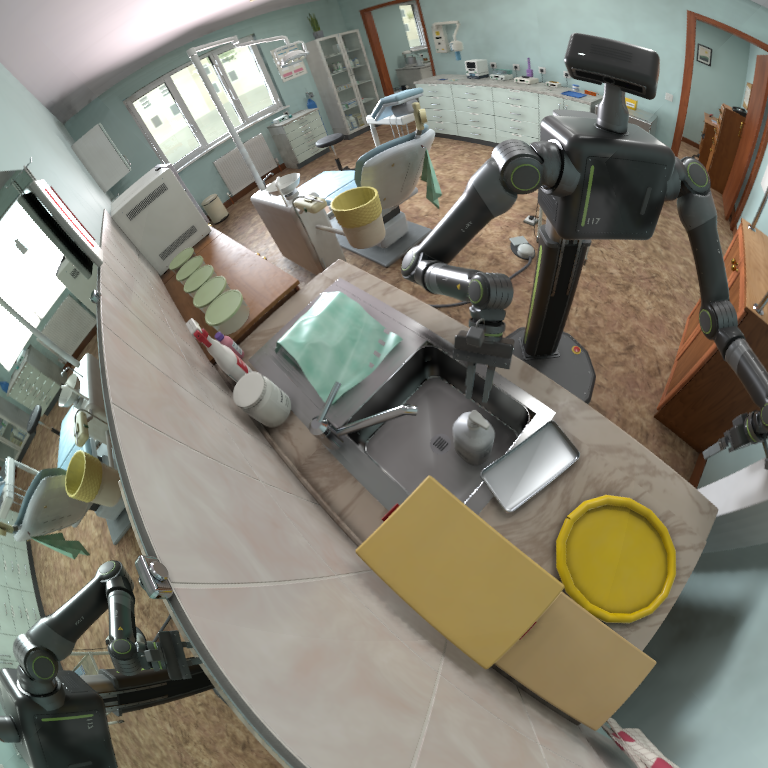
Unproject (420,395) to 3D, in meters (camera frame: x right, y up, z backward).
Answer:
(0.108, -0.034, -0.969)

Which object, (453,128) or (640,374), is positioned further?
(453,128)

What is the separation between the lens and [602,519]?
1.777 feet

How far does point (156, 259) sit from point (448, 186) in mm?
2622

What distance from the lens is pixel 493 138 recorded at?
291.8cm

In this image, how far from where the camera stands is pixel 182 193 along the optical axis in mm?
1262

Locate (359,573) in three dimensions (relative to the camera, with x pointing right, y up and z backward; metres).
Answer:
(-0.042, -0.325, -0.497)

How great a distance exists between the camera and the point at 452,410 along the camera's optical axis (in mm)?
922

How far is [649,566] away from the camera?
17.95 inches

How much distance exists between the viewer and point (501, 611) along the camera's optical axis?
0.384 metres

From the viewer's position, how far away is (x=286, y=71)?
9.800 feet

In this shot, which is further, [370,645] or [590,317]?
[590,317]

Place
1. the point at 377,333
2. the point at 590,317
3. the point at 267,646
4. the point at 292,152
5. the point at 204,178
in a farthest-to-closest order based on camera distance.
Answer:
the point at 292,152 → the point at 204,178 → the point at 590,317 → the point at 377,333 → the point at 267,646

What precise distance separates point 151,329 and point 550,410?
3.047 ft

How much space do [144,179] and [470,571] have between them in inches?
90.87

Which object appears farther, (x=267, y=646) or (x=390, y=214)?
(x=390, y=214)

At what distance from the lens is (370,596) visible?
429mm

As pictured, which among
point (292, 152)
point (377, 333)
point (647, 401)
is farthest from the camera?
point (292, 152)

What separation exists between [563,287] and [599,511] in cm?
78.6

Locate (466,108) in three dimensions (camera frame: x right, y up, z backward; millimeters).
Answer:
(961, 3210, -2783)

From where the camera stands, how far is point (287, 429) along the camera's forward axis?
0.833 m

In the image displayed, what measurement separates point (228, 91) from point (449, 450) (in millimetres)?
5048

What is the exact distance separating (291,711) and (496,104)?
13.813ft
